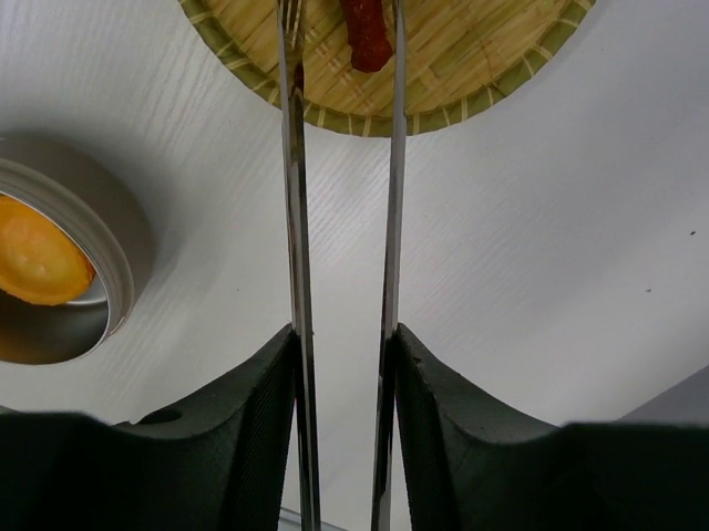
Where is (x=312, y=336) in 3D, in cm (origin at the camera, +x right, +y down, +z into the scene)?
(-2.8, 4.6, 29.5)

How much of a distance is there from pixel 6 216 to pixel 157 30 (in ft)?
0.380

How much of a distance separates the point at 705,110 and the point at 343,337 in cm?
23.5

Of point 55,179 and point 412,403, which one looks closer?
point 412,403

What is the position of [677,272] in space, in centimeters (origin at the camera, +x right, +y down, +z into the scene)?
(20.1, 0.2, 26.8)

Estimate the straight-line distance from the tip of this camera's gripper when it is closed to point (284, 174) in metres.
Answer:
0.110

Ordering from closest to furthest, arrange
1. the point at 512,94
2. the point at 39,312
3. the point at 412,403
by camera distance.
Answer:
1. the point at 412,403
2. the point at 512,94
3. the point at 39,312

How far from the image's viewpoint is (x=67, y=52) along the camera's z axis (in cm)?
19.5

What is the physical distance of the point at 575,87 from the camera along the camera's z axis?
0.673 ft

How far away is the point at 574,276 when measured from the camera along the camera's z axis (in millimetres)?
268

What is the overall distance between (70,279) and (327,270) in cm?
13.8

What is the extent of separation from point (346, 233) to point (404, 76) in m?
0.093

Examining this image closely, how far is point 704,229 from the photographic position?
0.250 m

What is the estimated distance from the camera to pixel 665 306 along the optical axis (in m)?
0.283

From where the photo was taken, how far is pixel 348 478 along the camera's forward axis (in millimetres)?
396

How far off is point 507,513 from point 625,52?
0.225 m

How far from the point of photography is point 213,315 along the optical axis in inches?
11.22

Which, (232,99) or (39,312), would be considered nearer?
(232,99)

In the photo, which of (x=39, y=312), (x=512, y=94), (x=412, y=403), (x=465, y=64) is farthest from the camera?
(x=39, y=312)

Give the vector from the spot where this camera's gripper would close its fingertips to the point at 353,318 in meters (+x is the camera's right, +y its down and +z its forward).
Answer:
(0.003, 0.012, 0.138)

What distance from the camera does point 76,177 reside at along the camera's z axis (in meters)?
0.205

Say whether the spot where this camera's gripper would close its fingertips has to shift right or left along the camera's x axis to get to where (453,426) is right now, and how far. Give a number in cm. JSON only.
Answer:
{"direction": "right", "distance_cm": 1.9}

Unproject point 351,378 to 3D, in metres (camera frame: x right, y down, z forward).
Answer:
(-0.002, 0.081, 0.320)

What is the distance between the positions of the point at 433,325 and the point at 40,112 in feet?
0.820

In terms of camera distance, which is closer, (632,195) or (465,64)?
(465,64)

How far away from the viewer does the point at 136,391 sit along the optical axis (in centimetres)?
32.7

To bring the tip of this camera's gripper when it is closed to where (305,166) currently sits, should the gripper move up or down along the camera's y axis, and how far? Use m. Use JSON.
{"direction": "up", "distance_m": 0.073}
